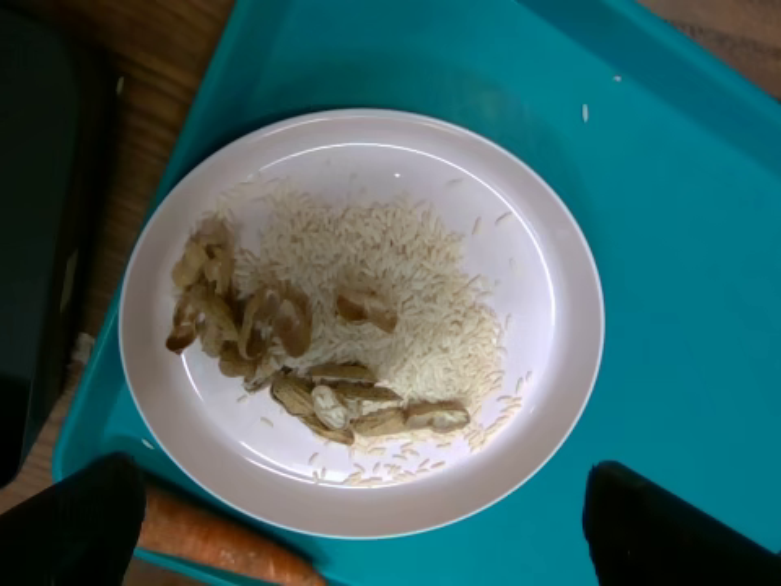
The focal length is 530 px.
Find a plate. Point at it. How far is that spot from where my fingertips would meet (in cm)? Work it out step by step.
Where the fingertips would meet: pixel (360, 482), depth: about 9.5 cm
Plate: pixel (344, 155), depth: about 19.0 cm
Ahead = object depth - fingertip depth = 19.0 - 9.5 = 9.5 cm
Right of the fingertips: about -0.7 cm
Down from the fingertips: about -8.4 cm
Total distance = sqrt(ahead^2 + right^2 + down^2) = sqrt(9.5^2 + (-0.7)^2 + (-8.4)^2) = 12.7 cm
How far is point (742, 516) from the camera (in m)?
0.267
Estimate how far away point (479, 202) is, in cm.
19.8
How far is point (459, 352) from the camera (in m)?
0.214
